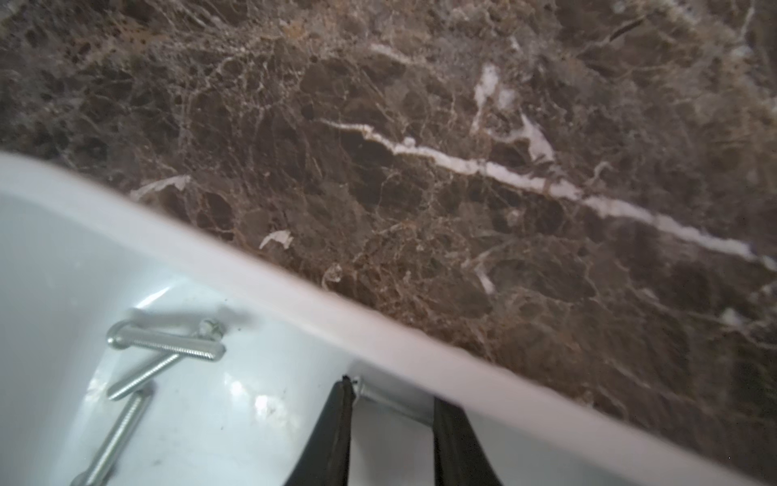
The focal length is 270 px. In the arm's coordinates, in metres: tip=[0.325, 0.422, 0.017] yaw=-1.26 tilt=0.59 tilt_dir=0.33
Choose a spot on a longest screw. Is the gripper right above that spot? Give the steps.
Longest screw: pixel (111, 442)
Where the gripper would land: (386, 396)
Offset right in the image ≈ -0.096 m
Offset up in the image ≈ -0.014 m
Image right, in the arm's axes = (cos(yaw), sin(yaw)) = (cos(-1.26), sin(-1.26)) = (0.306, -0.952)
Image up, in the arm's axes = (-sin(yaw), cos(yaw)) = (0.952, 0.306)
Move = offset right × image right + offset up × image up = -0.096 × (0.306, -0.952) + (-0.014) × (0.952, 0.306) = (-0.043, 0.087) m
Goal = tip + move = (0.325, 0.422) + (-0.043, 0.087) = (0.282, 0.509) m
Distance to move = √((-0.043)² + 0.087²) = 0.097 m
Lined up (within 0.02 m)? 0.097 ≥ 0.02, so no
